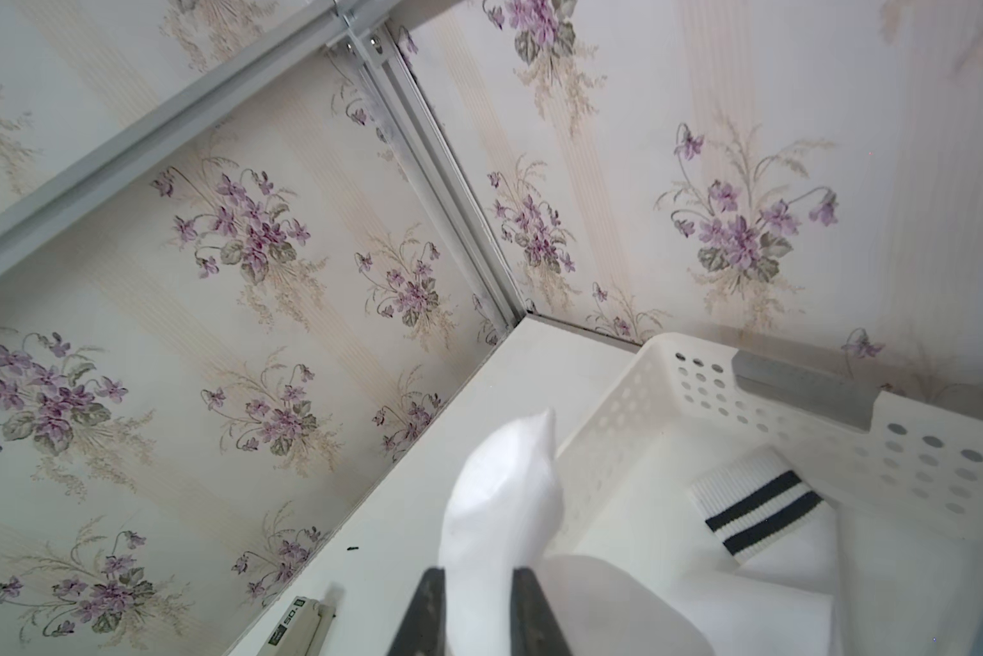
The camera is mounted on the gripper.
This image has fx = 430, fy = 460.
the white basket at [603, 419] sideways distance from gripper:
Right by 104 mm.
approach-axis distance from fingertips to the white basket at [603, 419]:
221 mm.
